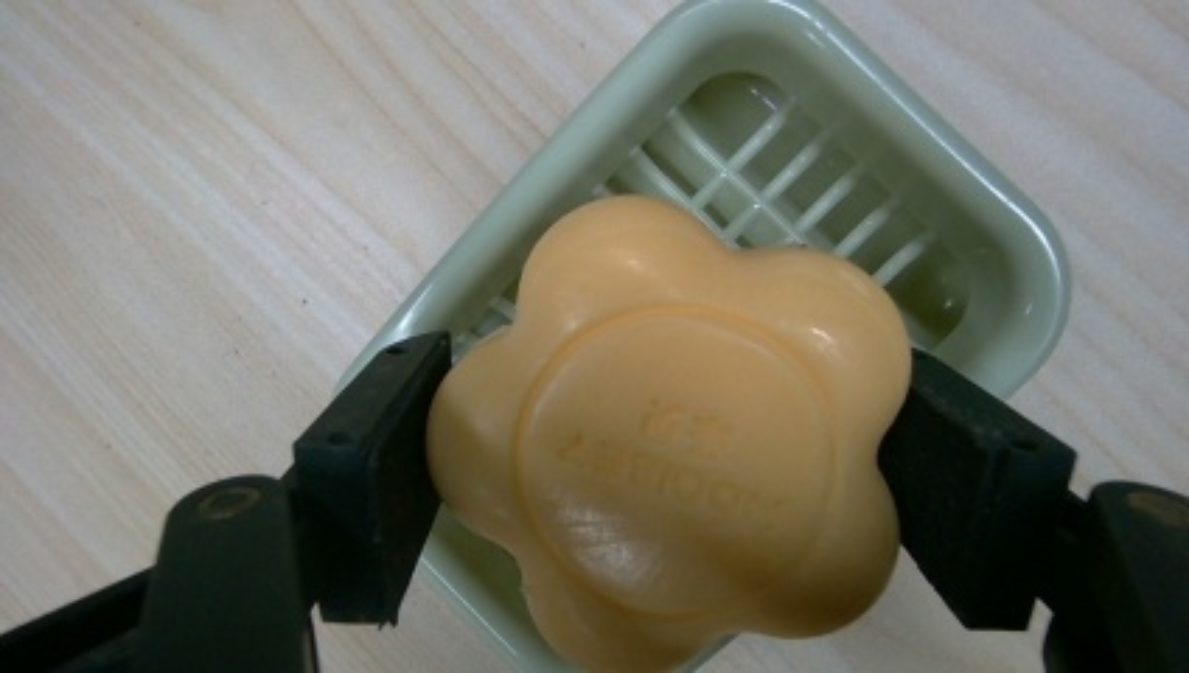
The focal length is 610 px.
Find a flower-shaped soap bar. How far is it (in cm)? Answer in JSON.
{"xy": [657, 424], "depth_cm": 7.0}
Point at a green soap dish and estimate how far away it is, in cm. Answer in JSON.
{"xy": [750, 119], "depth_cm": 11.6}
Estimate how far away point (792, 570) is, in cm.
7.1
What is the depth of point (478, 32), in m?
0.136
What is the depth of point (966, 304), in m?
0.112
